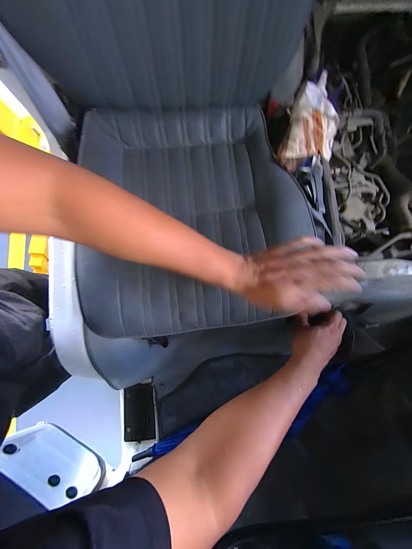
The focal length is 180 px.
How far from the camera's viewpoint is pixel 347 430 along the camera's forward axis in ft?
2.00

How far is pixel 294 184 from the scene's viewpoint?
0.36 metres

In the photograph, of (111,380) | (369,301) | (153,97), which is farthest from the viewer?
(111,380)

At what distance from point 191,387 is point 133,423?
27.0 cm

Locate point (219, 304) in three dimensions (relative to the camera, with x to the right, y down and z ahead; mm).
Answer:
(26, 58, 354)

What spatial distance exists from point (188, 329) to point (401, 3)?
0.88 m

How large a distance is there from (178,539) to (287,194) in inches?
18.88

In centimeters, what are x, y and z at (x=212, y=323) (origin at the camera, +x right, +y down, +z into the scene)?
(1.3, 9.9, 36.4)

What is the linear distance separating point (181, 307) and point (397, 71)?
0.93m

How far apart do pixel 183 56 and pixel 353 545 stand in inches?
34.40

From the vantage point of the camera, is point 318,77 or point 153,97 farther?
point 153,97

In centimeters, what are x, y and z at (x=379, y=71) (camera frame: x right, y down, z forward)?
(52.9, -61.9, 55.1)

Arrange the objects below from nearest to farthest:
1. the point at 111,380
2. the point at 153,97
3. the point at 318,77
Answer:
the point at 318,77
the point at 153,97
the point at 111,380

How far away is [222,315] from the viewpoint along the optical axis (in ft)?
1.18

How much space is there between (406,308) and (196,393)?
26.07 inches

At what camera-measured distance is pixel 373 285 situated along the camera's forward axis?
41.3 centimetres

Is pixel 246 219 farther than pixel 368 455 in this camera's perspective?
No

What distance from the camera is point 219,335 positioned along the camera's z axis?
0.59m

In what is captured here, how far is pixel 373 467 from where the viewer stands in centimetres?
51.9

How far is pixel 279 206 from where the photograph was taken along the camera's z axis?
0.36m

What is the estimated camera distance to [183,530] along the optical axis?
0.554ft

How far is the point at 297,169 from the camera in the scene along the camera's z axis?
14.68 inches
